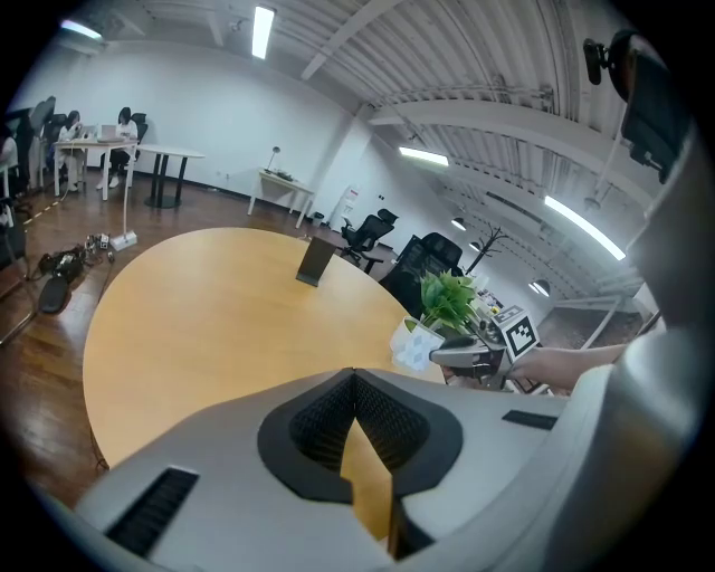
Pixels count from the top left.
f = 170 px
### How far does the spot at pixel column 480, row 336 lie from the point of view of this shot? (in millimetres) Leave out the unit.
263

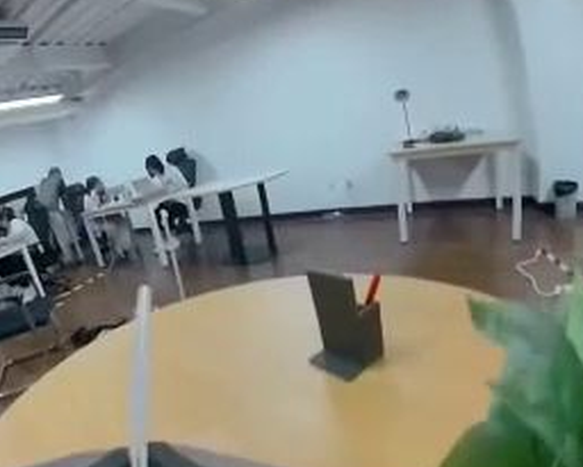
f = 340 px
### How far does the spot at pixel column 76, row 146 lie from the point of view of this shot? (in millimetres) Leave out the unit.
5106

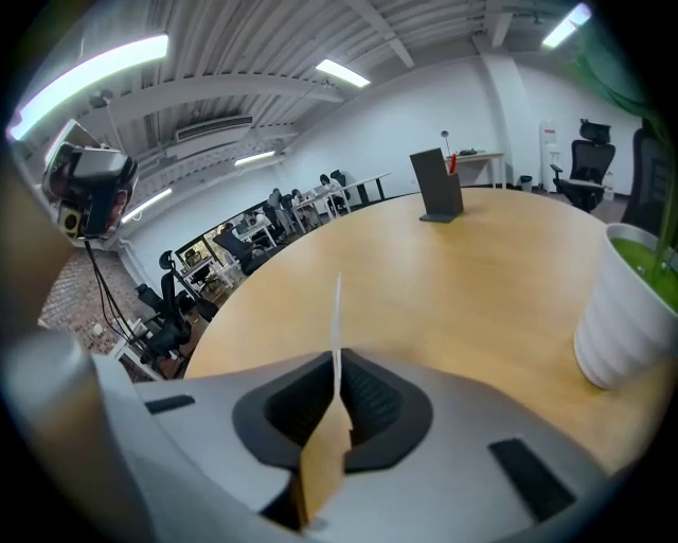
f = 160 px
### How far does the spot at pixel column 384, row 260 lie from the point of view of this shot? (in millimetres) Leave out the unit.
288

